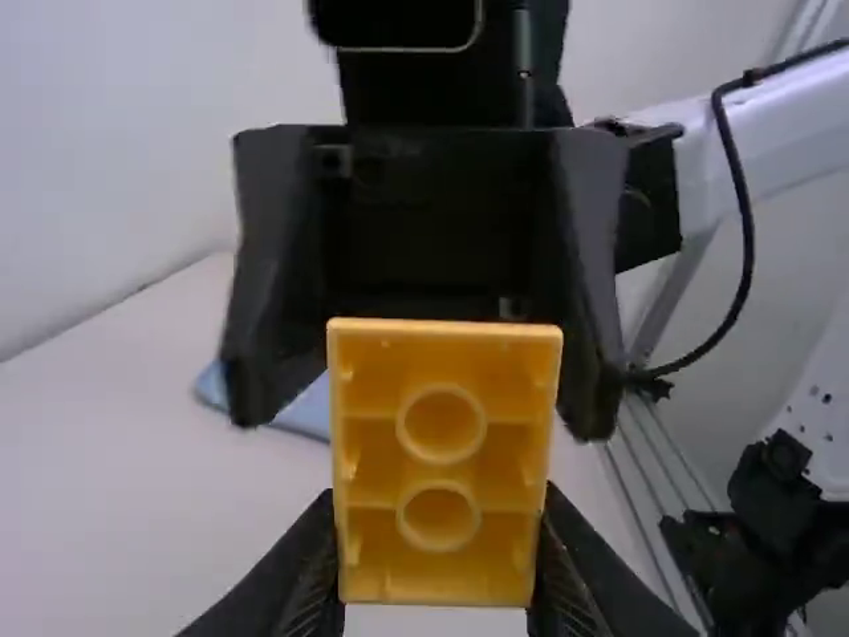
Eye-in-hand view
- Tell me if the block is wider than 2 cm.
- yes
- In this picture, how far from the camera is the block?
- 7.7 cm
